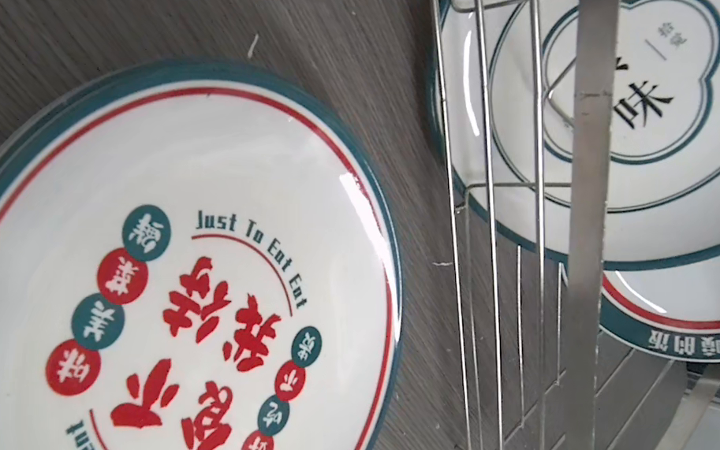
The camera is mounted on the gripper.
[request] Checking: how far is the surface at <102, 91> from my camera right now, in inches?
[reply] ~5.8 inches
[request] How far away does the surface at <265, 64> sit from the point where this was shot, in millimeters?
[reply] ~239 millimeters
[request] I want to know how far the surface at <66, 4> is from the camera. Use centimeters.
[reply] ~17.5 centimeters
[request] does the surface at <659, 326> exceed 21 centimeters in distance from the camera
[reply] yes
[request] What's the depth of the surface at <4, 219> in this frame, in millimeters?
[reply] ~132 millimeters
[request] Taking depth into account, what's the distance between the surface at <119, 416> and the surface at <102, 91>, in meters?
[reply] ~0.104 meters
